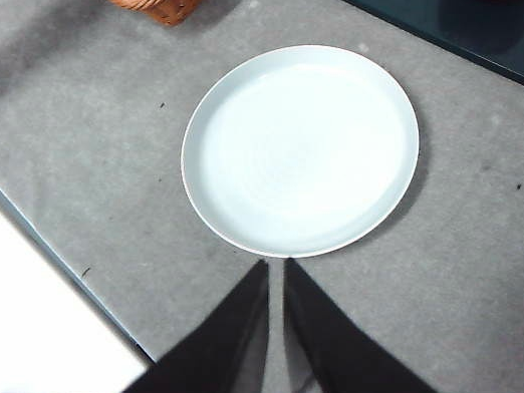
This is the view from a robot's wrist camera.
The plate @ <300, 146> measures 7.3 inches across.
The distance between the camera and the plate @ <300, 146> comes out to 14.4 inches.
